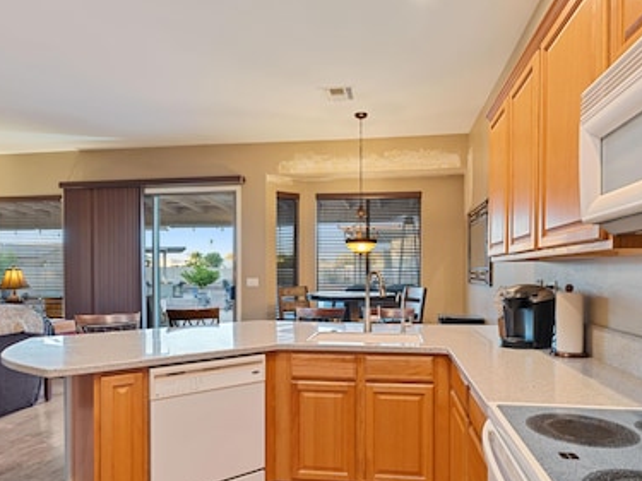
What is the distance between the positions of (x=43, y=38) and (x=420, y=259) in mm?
4368

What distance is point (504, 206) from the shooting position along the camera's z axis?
2300mm

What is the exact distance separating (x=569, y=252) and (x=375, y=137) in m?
4.13

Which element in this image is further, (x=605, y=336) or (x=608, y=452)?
(x=605, y=336)

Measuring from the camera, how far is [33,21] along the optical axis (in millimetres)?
3082

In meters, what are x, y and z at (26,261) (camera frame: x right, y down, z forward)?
(-3.99, 0.31, 6.40)

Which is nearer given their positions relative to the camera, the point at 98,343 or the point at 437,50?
the point at 98,343

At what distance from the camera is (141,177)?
5.90 meters

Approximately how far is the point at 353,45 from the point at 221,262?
330cm

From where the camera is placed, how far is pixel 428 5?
112 inches

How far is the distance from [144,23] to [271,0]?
86cm

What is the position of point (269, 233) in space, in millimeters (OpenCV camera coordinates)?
(-604, -60, 5567)

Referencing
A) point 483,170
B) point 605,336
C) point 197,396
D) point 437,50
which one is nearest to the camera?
point 605,336

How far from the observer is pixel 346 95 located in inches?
165

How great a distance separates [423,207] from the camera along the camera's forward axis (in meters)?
5.89

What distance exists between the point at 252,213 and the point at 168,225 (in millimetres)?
1177

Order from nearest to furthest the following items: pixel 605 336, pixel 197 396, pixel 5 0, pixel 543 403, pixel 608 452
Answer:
pixel 608 452, pixel 543 403, pixel 605 336, pixel 197 396, pixel 5 0

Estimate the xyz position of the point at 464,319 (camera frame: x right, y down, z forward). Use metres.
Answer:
(1.26, 0.70, 3.95)

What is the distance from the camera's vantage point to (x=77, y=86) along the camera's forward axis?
4.09 m

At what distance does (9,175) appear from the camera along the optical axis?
6.40 meters

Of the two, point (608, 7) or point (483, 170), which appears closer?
point (608, 7)

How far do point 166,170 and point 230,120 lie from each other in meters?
1.39

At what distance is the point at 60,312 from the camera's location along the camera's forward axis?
6209 mm
